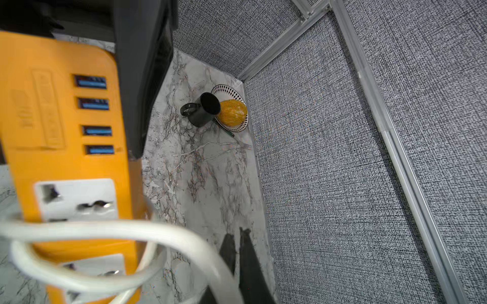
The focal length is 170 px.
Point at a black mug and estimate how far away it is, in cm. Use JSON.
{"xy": [200, 111], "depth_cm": 55.5}
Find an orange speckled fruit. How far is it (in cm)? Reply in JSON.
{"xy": [232, 115], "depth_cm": 67.2}
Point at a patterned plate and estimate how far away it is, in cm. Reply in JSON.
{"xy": [225, 93], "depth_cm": 75.3}
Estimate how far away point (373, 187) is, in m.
0.50
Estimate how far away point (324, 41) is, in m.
0.66
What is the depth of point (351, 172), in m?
0.55
